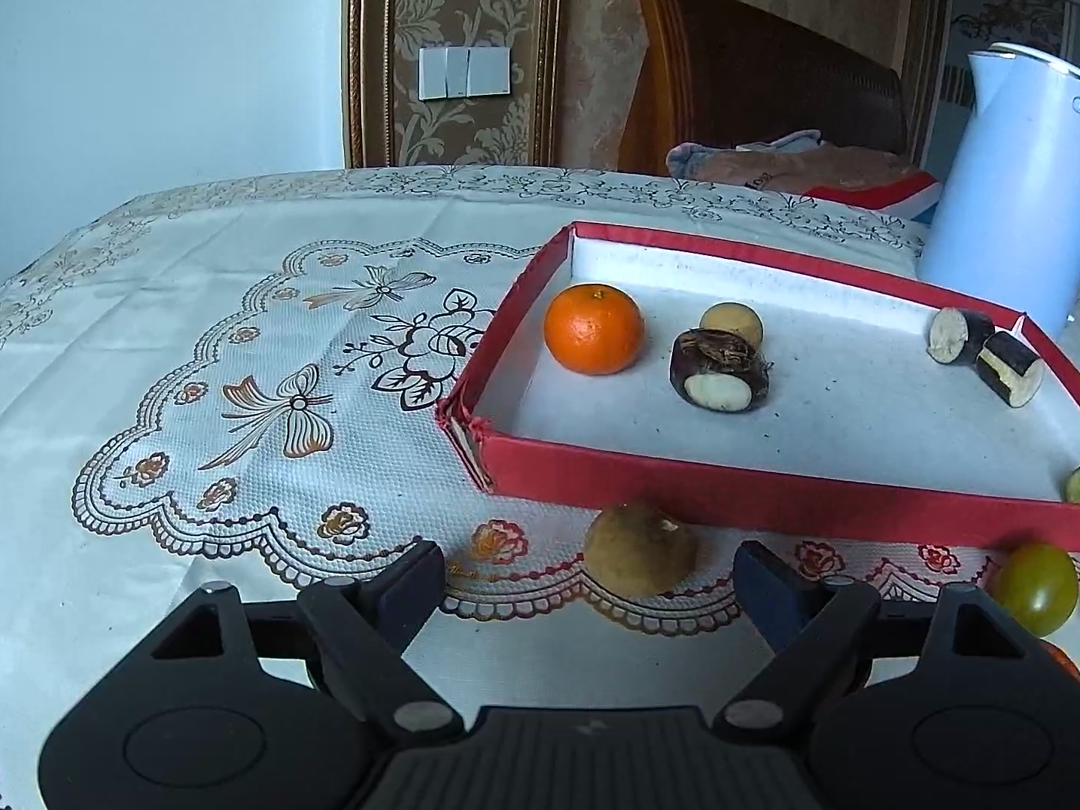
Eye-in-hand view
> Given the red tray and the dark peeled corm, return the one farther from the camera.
The dark peeled corm is deeper.
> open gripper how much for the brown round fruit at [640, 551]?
Approximately 3.1 cm.
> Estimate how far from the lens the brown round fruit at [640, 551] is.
14.9 cm.
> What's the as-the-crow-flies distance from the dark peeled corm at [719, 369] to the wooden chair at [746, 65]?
Around 134.0 cm.
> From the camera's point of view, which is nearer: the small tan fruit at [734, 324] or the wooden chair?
The small tan fruit.
